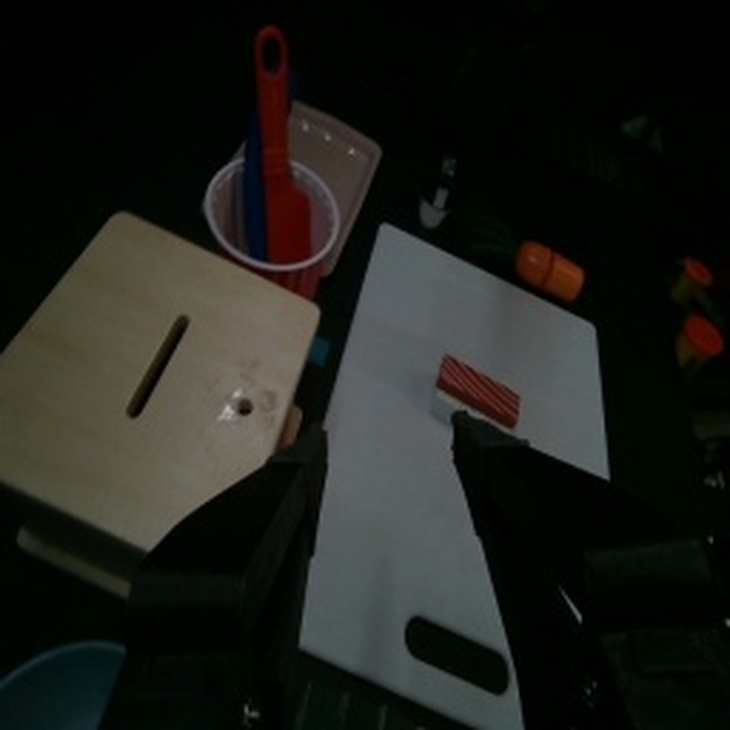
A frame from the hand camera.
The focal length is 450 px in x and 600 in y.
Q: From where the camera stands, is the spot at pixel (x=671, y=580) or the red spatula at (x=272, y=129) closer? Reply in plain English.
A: Of the spot at pixel (x=671, y=580) and the red spatula at (x=272, y=129), the one in front from the camera's view is the spot at pixel (x=671, y=580).
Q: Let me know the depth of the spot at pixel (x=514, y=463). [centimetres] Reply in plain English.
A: The picture puts the spot at pixel (x=514, y=463) at a depth of 10.4 centimetres.
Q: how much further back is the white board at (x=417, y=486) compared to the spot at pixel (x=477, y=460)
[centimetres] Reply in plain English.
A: The distance from the camera to the white board at (x=417, y=486) exceeds that to the spot at pixel (x=477, y=460) by 24.3 centimetres.
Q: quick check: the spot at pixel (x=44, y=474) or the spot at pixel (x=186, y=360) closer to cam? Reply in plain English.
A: Of the spot at pixel (x=44, y=474) and the spot at pixel (x=186, y=360), nearest the camera position is the spot at pixel (x=44, y=474).
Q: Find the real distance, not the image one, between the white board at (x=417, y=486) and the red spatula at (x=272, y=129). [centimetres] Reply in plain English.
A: The distance separating the white board at (x=417, y=486) and the red spatula at (x=272, y=129) is roughly 23.5 centimetres.
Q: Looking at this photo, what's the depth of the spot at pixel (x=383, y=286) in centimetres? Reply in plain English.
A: From the lens, the spot at pixel (x=383, y=286) is about 45.5 centimetres away.
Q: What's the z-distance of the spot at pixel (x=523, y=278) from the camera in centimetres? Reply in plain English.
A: In this image, the depth of the spot at pixel (x=523, y=278) is roughly 50.4 centimetres.
